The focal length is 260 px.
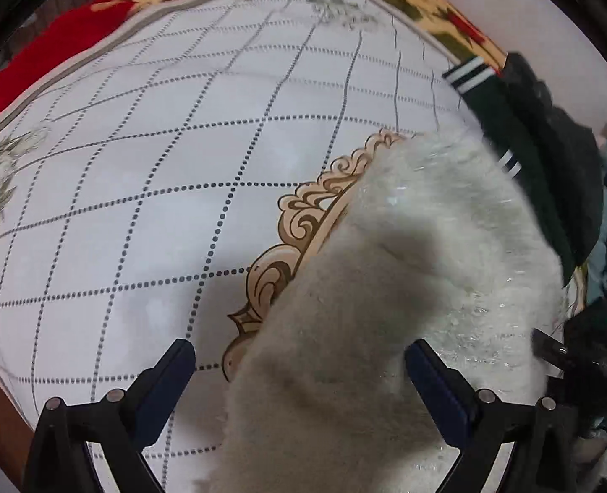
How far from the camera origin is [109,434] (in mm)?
38

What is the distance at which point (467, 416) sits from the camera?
0.053m

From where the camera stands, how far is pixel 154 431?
0.057 metres

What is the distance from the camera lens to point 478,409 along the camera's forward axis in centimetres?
5.3

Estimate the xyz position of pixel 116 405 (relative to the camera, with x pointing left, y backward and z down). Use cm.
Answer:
(5.8, -5.1, 4.8)

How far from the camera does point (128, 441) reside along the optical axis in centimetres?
3.9

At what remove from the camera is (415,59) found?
10.82 inches

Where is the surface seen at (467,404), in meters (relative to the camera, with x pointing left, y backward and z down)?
(-0.053, -0.057, 0.048)

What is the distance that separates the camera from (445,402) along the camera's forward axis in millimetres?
67

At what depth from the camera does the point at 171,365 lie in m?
0.082

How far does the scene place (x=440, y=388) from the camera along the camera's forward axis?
0.072 m
